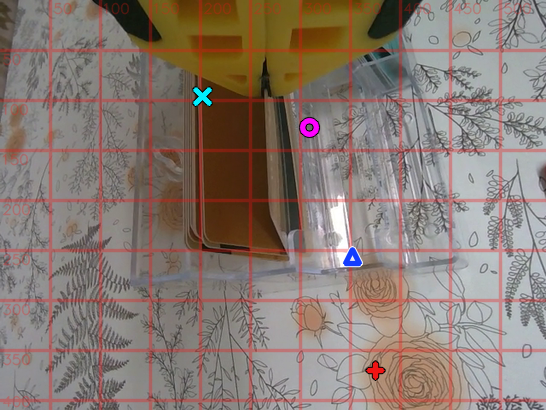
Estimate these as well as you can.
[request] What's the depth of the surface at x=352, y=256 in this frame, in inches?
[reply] 6.8 in
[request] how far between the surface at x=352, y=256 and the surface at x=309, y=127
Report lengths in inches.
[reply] 3.2 in
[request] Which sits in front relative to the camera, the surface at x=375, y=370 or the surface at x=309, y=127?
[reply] the surface at x=375, y=370
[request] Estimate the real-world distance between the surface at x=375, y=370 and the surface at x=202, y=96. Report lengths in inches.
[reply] 5.6 in
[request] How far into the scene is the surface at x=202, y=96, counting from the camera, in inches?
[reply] 4.5 in
